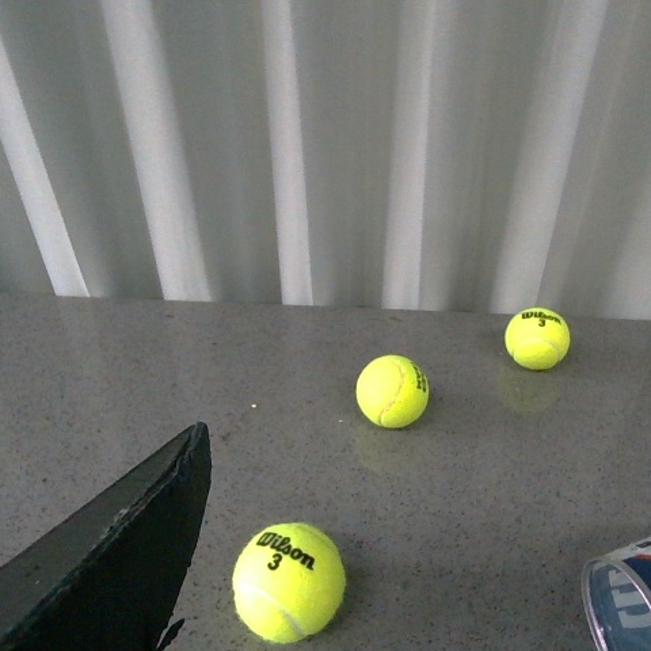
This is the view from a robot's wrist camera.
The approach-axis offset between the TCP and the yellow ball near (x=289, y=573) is 5in.
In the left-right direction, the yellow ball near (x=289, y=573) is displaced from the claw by 2in left.
